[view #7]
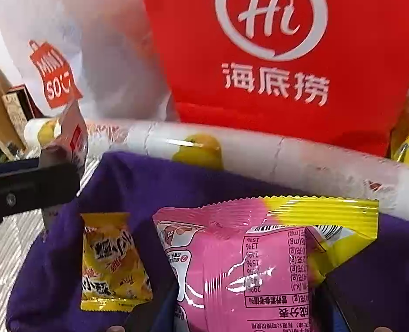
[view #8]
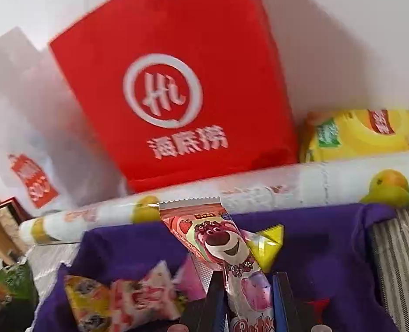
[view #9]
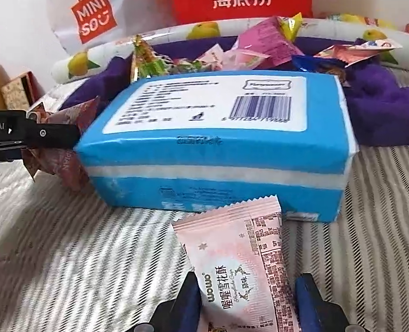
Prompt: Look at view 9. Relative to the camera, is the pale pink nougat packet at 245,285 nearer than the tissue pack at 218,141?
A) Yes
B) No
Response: A

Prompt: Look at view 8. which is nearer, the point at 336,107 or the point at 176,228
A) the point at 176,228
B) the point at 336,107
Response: A

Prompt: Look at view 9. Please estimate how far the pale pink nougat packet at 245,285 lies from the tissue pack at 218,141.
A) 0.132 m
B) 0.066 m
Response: B

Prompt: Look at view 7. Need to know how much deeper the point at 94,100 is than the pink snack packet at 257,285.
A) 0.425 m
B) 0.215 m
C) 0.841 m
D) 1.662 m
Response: B

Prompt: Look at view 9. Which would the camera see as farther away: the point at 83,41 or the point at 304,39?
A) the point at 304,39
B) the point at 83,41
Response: B

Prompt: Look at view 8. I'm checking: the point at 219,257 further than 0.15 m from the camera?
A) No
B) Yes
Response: A

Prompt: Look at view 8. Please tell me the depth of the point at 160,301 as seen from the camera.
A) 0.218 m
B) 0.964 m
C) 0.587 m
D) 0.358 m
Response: A

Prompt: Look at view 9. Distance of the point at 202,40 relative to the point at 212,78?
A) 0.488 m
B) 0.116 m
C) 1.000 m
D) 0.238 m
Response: D

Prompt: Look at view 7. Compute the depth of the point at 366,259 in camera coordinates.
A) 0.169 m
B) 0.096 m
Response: A

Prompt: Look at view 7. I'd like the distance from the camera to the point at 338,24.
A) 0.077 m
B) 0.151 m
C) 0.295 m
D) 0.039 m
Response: B

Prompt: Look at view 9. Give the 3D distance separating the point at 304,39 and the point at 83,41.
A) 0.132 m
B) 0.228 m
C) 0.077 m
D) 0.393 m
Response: D

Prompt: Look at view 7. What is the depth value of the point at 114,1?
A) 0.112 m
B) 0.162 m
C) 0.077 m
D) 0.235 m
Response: D

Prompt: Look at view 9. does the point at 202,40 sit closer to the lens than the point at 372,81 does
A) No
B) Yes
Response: A

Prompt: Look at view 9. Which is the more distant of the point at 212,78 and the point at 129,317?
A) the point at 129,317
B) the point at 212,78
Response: B

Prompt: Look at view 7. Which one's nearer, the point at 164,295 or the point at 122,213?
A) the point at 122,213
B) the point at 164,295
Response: B

